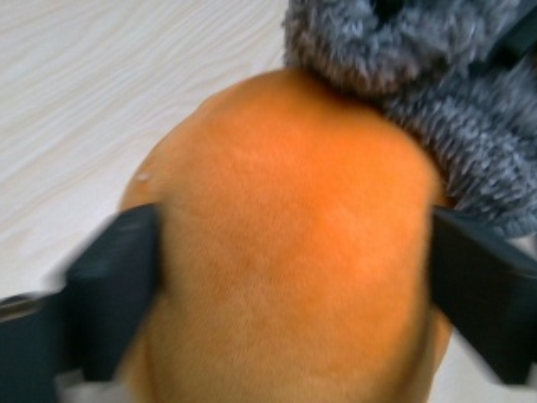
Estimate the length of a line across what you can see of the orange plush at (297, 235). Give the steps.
Actual size ≈ 6.2 cm
Edge pixels: (161, 235), (428, 235)
Size in pixels = 428 − 161 = 267 px
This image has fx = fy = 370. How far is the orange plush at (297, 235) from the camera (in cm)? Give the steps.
Depth = focal length × actual size / size in pixels = 370 × 6.2 / 267 = 8.6 cm
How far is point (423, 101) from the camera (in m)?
0.096
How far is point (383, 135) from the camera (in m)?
0.098
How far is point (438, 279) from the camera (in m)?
0.080
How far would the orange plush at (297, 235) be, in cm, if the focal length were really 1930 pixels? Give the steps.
Depth = focal length × actual size / size in pixels = 1930 × 6.2 / 267 = 44.8 cm
